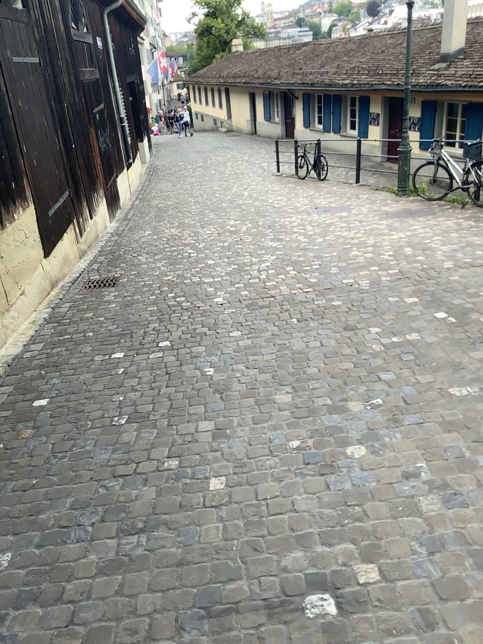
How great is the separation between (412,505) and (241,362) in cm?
170

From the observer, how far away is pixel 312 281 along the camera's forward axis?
16.1ft

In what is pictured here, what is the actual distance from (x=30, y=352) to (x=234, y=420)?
2.10 metres

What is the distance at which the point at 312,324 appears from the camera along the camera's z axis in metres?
4.03

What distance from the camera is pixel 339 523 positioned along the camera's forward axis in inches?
79.4

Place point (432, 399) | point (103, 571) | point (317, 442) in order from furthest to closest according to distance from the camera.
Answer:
point (432, 399), point (317, 442), point (103, 571)

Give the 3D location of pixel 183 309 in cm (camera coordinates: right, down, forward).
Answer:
(-50, -5, 473)

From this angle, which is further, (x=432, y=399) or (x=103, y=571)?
(x=432, y=399)

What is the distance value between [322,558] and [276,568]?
0.16 m

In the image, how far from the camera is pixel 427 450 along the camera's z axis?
7.82ft

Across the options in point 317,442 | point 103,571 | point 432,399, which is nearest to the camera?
point 103,571

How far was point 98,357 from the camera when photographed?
392 cm

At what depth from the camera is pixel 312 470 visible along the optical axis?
235 centimetres

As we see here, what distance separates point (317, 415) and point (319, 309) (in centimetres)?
161

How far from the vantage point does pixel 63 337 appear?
440cm

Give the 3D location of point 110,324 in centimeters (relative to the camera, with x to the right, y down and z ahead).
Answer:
(-111, 8, 455)

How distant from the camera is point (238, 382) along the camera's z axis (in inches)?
130

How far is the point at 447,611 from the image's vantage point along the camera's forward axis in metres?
1.61

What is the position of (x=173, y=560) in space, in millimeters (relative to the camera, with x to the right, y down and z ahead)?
(-244, 897, 1946)

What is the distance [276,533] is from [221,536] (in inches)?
8.4

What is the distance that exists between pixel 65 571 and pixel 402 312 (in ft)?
9.68

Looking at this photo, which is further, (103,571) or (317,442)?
(317,442)
